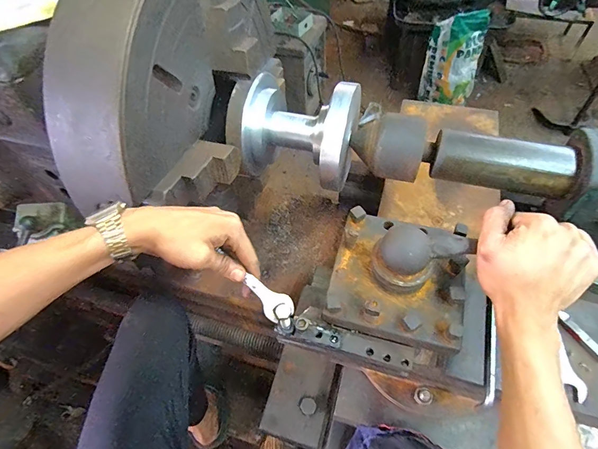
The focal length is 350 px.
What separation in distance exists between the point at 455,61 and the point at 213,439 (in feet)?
6.711

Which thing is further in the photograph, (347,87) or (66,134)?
(347,87)

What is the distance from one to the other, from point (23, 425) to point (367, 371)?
1.098 m

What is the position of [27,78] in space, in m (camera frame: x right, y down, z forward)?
(-0.355, -0.191, 0.459)

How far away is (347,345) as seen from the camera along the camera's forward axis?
36.4 centimetres

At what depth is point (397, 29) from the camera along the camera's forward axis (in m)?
2.190

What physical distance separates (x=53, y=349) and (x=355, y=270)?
1107 mm

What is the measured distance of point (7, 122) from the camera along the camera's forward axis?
51.0 cm

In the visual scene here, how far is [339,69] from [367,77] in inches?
7.79

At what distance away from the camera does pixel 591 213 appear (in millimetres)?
470

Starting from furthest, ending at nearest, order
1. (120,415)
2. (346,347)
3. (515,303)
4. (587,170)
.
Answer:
(120,415), (587,170), (346,347), (515,303)

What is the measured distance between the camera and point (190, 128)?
0.501 m

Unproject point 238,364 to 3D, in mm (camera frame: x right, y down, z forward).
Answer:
(-158, 364, 913)

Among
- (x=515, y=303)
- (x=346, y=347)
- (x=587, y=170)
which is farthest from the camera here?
(x=587, y=170)

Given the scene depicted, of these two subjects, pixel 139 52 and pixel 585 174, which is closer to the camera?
pixel 139 52

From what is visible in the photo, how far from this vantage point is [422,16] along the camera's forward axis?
2055 mm

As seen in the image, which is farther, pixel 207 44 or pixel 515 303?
pixel 207 44

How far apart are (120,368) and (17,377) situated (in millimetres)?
748

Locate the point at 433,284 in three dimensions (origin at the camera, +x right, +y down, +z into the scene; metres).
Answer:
(0.142, 0.063, 0.370)

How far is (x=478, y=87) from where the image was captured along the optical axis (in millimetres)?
2317

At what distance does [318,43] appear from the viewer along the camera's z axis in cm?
190.8

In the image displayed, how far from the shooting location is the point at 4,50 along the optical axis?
43.5cm

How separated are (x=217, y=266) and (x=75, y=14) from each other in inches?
12.60
